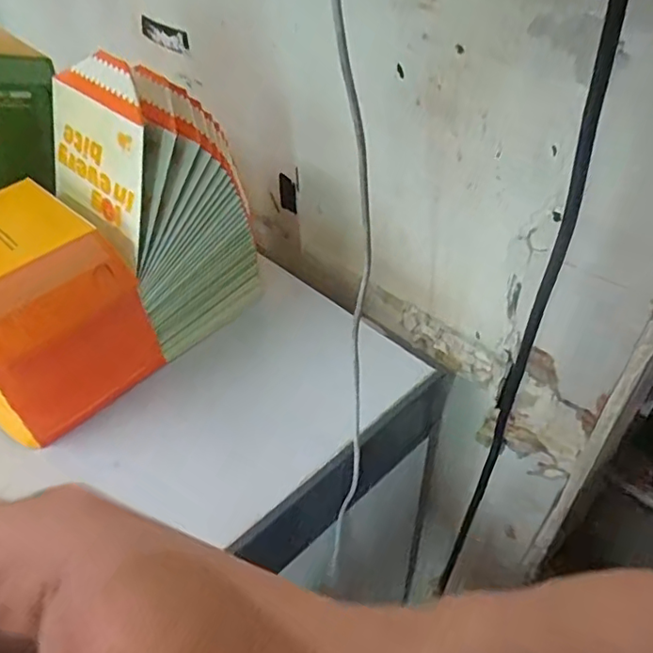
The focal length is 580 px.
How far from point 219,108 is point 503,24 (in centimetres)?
33.4

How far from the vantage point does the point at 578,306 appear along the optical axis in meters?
0.370

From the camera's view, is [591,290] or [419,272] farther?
[419,272]

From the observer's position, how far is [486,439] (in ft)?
1.645

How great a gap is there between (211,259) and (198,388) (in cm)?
10.4

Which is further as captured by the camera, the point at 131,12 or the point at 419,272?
the point at 131,12

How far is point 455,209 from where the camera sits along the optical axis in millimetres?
410

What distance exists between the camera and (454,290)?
0.458m

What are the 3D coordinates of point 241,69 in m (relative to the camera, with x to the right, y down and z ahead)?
(-0.075, -0.227, 0.512)

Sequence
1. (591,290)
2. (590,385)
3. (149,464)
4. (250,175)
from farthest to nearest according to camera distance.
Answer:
(250,175)
(149,464)
(590,385)
(591,290)

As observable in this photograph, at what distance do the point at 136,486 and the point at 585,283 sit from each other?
0.346m

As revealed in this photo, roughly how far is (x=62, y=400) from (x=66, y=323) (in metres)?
0.059

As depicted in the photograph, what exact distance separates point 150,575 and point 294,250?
52.0 cm

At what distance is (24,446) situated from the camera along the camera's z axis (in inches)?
16.42

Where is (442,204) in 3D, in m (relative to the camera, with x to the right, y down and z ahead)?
(0.083, -0.087, 0.415)

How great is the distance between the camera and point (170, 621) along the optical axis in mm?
108

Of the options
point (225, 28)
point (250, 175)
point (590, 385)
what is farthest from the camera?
point (250, 175)

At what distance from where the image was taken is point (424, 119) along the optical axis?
0.386 meters

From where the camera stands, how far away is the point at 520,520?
53.3 cm

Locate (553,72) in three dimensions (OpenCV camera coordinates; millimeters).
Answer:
(118, -132, 301)

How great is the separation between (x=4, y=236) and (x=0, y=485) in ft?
0.570

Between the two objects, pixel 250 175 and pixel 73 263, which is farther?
pixel 250 175

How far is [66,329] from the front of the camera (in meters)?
0.379
